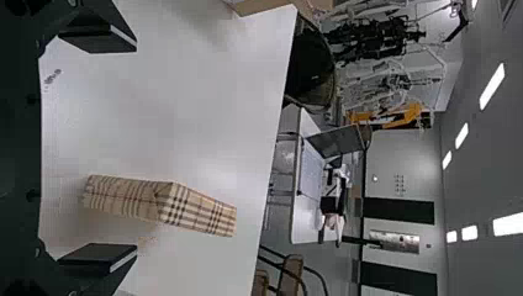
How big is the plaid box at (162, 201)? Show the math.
True size ≈ 14.4 cm
Endpoints: (85, 186), (236, 217)
Apparent size = √((236 - 85)² + (217 - 186)²) = 154 px
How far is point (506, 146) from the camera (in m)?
4.315
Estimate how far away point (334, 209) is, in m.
1.447
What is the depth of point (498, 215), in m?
4.545
